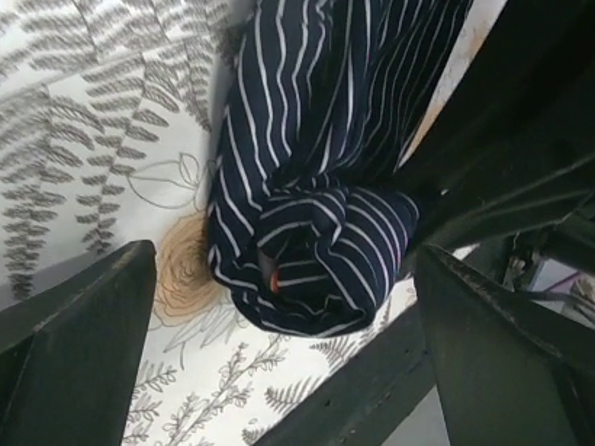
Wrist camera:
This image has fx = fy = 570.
What's the z-distance of the surface at 392,112 from the camera? [centimetres] Return JSON.
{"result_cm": 20.4}
How far off is the surface at 392,9 from whoever took this picture? [centimetres] Return JSON.
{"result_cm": 19.0}
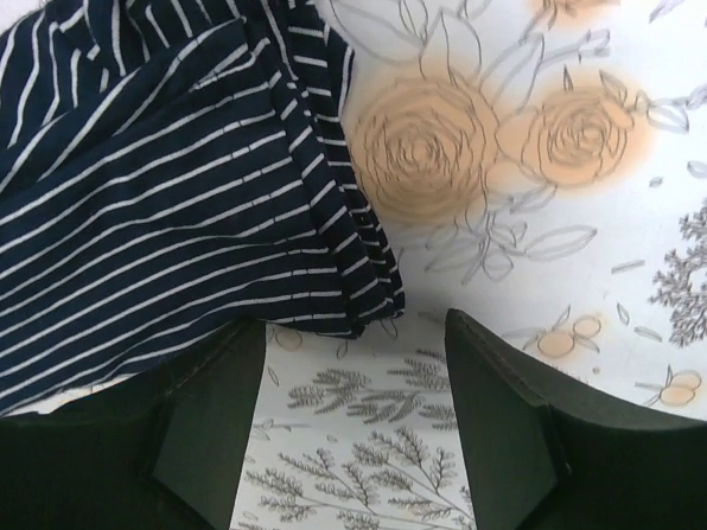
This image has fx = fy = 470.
What's the z-distance of the surface at 542,255 from the camera? [centimetres] Return JSON.
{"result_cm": 13.8}
How far off is the surface at 306,138 from whoever took this picture? [centimetres] Return JSON.
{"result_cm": 12.4}
